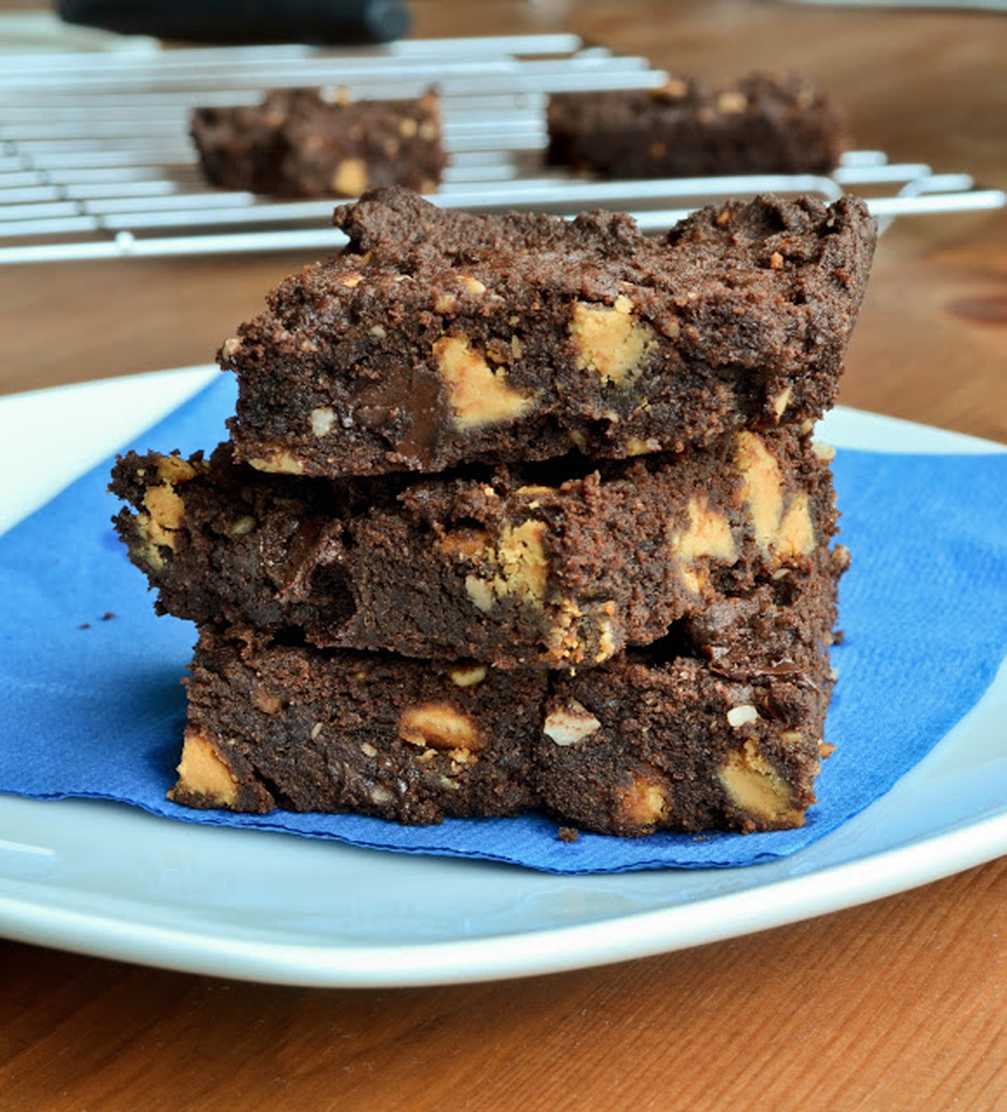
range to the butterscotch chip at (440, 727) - 26.3 centimeters
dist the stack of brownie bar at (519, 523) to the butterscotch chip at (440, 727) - 3.1 centimeters
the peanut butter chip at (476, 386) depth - 24.5 centimeters
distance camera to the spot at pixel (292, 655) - 26.3 centimeters
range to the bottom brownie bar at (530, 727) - 26.2 centimeters
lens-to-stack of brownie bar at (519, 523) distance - 24.4 centimeters
